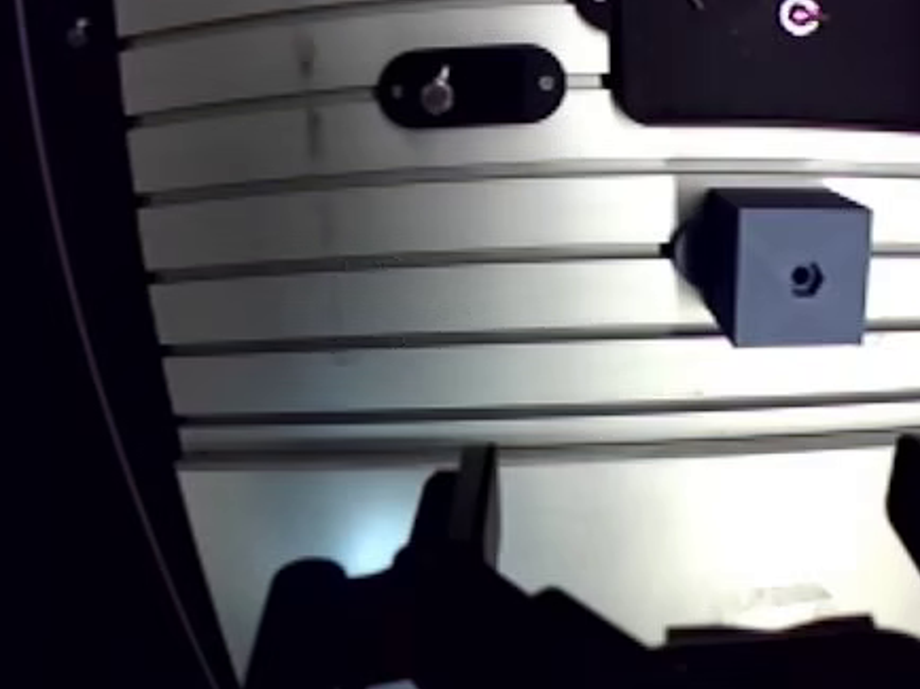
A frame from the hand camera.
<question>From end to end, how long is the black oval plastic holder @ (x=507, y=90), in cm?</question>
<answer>11 cm.</answer>
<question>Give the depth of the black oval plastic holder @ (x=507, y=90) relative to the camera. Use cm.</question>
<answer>43 cm.</answer>
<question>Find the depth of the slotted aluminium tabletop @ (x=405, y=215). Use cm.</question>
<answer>46 cm.</answer>
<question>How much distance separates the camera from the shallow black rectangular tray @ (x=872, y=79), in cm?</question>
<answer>43 cm.</answer>
